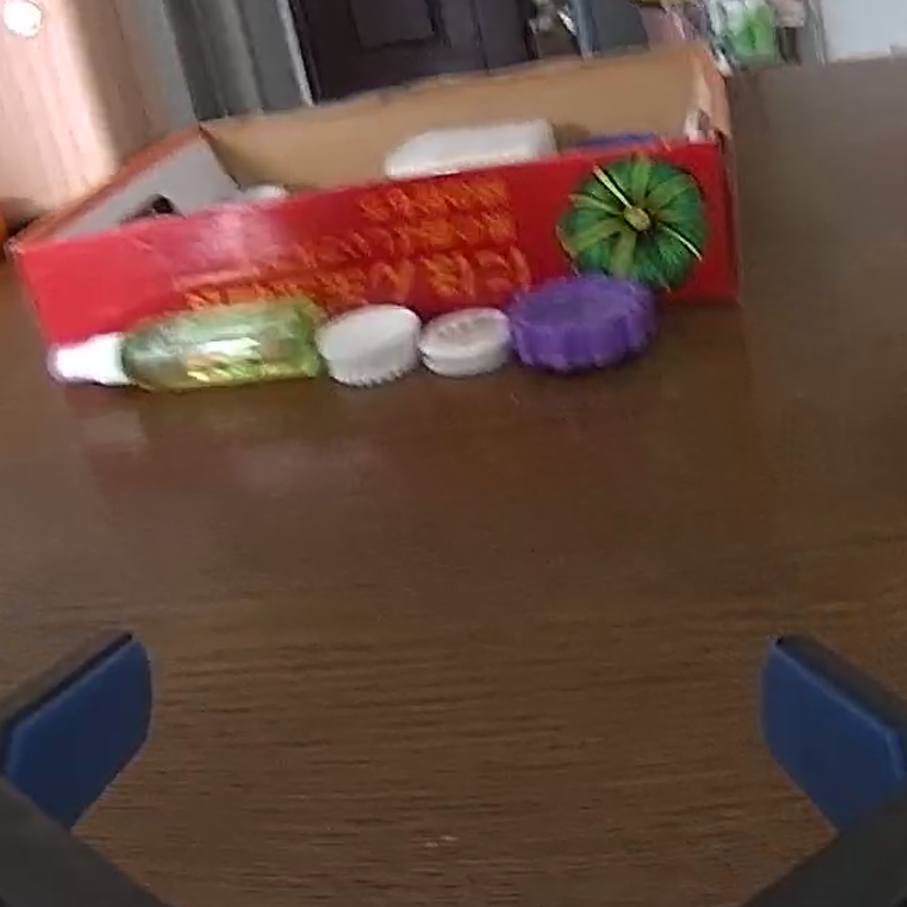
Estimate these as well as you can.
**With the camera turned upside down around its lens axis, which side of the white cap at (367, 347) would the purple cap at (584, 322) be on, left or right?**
left

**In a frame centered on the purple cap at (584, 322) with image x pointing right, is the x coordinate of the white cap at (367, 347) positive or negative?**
negative

